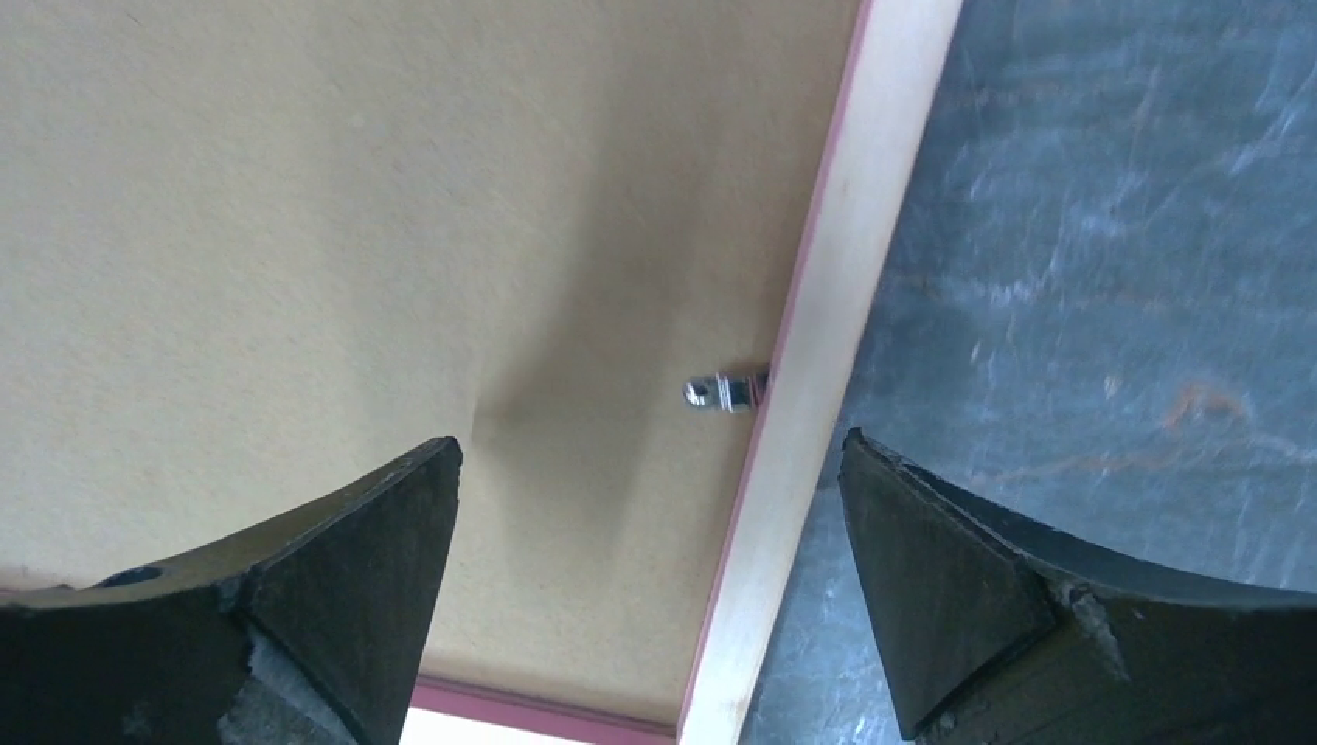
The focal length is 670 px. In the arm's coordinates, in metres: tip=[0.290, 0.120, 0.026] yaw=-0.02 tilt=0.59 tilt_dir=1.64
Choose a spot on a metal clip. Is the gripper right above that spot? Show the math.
Metal clip: pixel (733, 395)
Where the gripper would land: (653, 422)
Error right in the image ≈ 0.020 m
Error up in the image ≈ 0.008 m
Image right, in the arm's axes = (cos(yaw), sin(yaw)) = (cos(-0.02), sin(-0.02)) = (1.000, -0.020)
Image up, in the arm's axes = (-sin(yaw), cos(yaw)) = (0.020, 1.000)
Move = error right × image right + error up × image up = 0.020 × (1.000, -0.020) + 0.008 × (0.020, 1.000) = (0.020, 0.008) m
New position = tip + move = (0.290, 0.120) + (0.020, 0.008) = (0.310, 0.128) m
Length of the move = √(0.020² + 0.008²) = 0.022 m
Lined up (within 0.02 m)? 0.022 ≥ 0.02, so no
